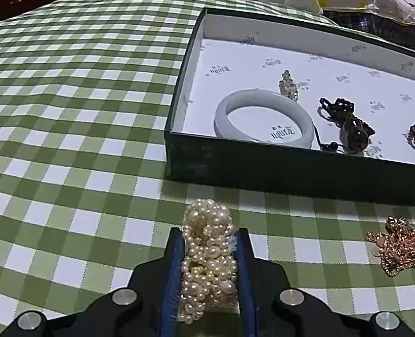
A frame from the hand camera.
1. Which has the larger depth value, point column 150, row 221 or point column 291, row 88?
Point column 291, row 88.
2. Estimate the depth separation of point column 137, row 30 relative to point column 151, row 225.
16.7 centimeters.
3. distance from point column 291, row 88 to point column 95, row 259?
19.6 centimeters.
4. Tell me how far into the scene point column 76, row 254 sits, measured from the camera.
13.6 centimeters.
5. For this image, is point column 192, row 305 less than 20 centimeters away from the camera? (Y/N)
Y.
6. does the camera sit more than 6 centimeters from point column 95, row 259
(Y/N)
Y.
